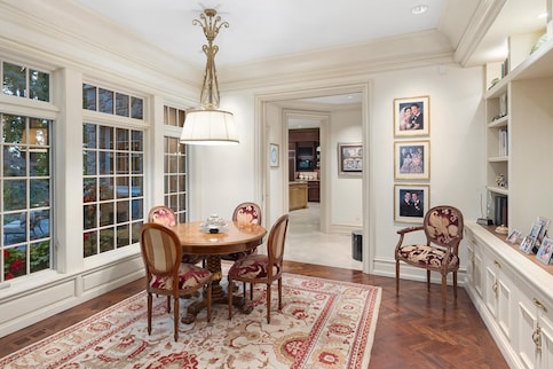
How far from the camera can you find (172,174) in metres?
4.80

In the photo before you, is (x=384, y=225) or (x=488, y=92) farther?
(x=384, y=225)

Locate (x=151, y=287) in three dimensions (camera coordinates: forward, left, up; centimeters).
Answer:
(267, 107, -87)

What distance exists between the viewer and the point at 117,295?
138 inches

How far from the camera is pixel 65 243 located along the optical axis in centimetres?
309

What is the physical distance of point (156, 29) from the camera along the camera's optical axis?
355 centimetres

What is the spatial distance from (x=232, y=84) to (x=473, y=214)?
381 centimetres

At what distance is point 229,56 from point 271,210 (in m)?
2.91

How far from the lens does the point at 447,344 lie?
8.40 ft

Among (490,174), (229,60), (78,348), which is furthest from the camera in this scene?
(229,60)

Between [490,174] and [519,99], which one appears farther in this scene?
[490,174]

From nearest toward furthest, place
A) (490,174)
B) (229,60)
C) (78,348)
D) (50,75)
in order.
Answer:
(78,348), (50,75), (490,174), (229,60)

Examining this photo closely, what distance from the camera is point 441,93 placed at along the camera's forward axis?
391cm

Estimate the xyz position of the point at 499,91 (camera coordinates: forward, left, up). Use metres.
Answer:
(3.27, -2.26, 0.95)

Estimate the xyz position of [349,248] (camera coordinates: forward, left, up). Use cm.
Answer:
(573, -130, -113)

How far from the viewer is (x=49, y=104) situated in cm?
300

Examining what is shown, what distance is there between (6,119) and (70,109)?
53 cm

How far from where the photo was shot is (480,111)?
12.4 ft

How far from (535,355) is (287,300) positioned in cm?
200

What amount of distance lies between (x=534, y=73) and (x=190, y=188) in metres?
4.43

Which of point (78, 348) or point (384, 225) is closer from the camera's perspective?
point (78, 348)

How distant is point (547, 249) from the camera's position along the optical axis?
218 cm

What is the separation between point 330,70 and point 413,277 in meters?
2.95
